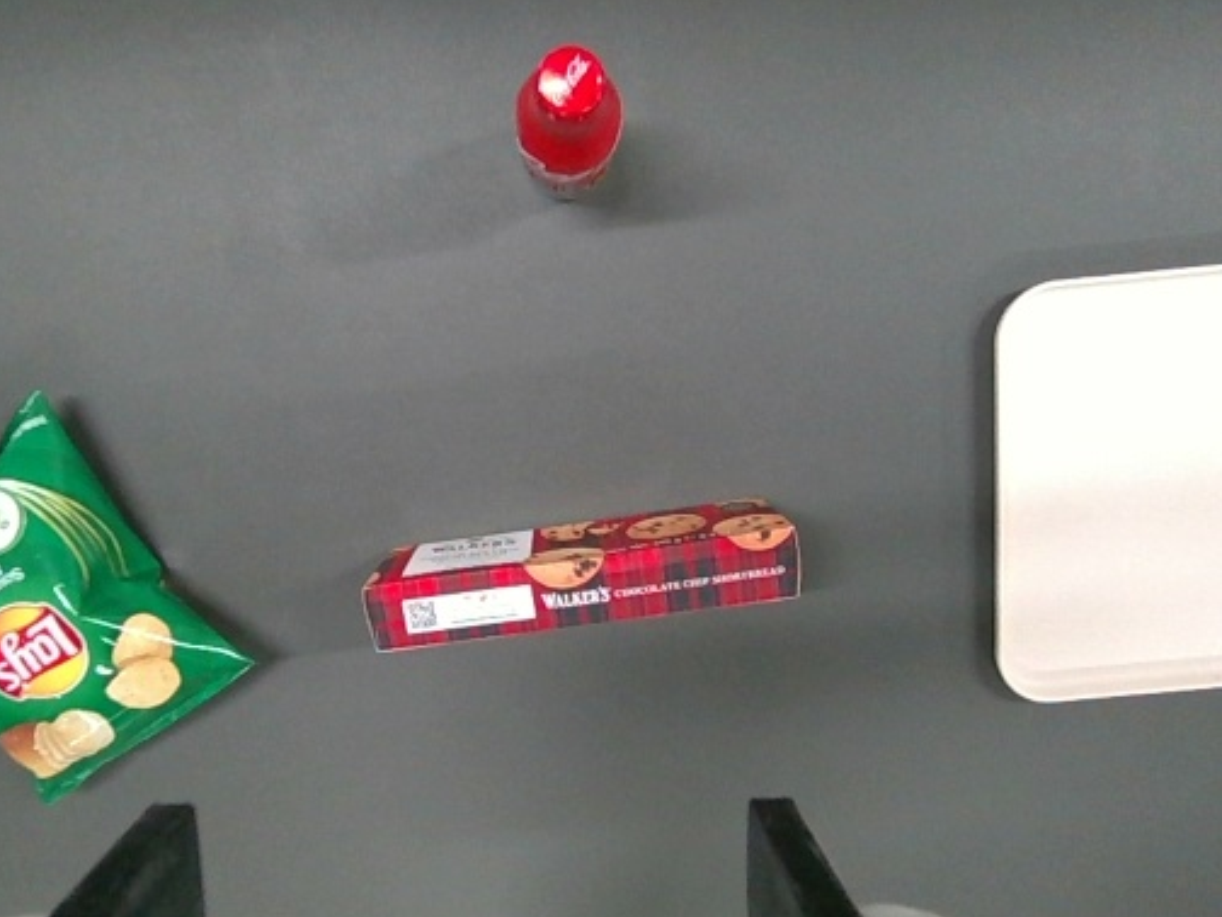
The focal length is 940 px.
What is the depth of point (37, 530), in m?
0.52
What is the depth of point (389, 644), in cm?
52.1
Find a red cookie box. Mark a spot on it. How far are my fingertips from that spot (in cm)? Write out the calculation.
Where the fingertips would meet: pixel (465, 804), depth ~ 16.3 cm
Red cookie box: pixel (718, 551), depth ~ 51.0 cm
Ahead = object depth - fingertip depth = 51.0 - 16.3 = 34.7 cm
Right of the fingertips ~ 11.1 cm
Down from the fingertips ~ -2.6 cm
Distance = sqrt(ahead**2 + right**2 + down**2) = sqrt(34.7**2 + 11.1**2 + (-2.6)**2) = 36.5 cm
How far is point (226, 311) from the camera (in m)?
0.56
